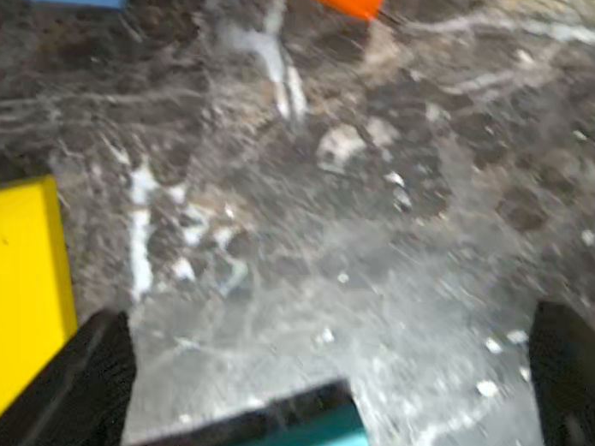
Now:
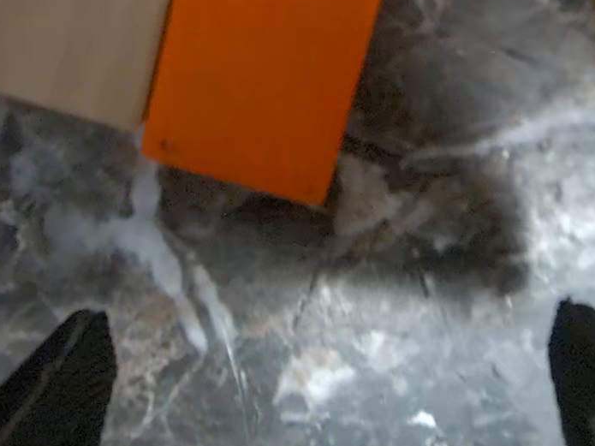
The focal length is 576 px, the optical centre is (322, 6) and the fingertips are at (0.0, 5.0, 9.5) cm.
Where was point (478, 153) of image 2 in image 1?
[437, 30]
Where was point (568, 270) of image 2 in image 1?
[476, 101]
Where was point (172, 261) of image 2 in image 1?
[279, 61]
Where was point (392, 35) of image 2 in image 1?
out of view
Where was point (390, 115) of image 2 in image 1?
[398, 3]
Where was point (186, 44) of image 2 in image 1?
out of view
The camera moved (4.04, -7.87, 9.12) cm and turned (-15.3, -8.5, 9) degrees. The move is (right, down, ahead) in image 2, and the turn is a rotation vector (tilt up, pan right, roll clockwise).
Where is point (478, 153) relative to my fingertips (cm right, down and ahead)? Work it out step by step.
Same point in image 1: (437, 30)
Lens distortion: small
Without the rotation = (437, 30) rotated by (15.3, 8.5, -9) degrees = (524, -155)
Shift in y = -155 − 153 = -308 px
Pixels from centre = -155 − 6 = -161 px
Depth = (focal length × move down − pixels from centre × move ahead) / shift = (576 × (-7.87) − (-161) × 9.12) / (-308) = (-4533.12 − (-1468.32)) / (-308) = -3064.8 / (-308) = 10.0 cm
Right of the camera = (x − centre x) × depth / focal length = (478 − 322) × 10.0 / 576 = 2.7 cm
Down from the camera = (y − centre y) × depth / focal length = (153 − 6) × 10.0 / 576 = 2.6 cm
From the fingertips = (right, down, depth) − fingertips = (2.7, 2.6, 10.0) − (0.0, 5.0, 9.5) = (2.7, -2.4, 0.5) cm
Between the fingers? no
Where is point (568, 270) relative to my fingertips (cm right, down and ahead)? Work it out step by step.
Same point in image 1: (476, 101)
Lens distortion: small
Without the rotation = (476, 101) rotated by (15.3, 8.5, -9) degrees = (573, -86)
Shift in y = -86 − 270 = -356 px
Pixels from centre = -86 − 6 = -92 px
Depth = (focal length × move down − pixels from centre × move ahead) / shift = (576 × (-7.87) − (-92) × 9.12) / (-356) = (-4533.12 − (-839.04)) / (-356) = -3694.08 / (-356) = 10.4 cm
Right of the camera ≈ 4.4 cm
Down from the camera ≈ 4.5 cm
From the fingertips = (right, down, depth) − fingertips = (4.4, 4.5, 10.4) − (0.0, 5.0, 9.5) = (4.4, -0.5, 0.9) cm
Between the fingers? maybe
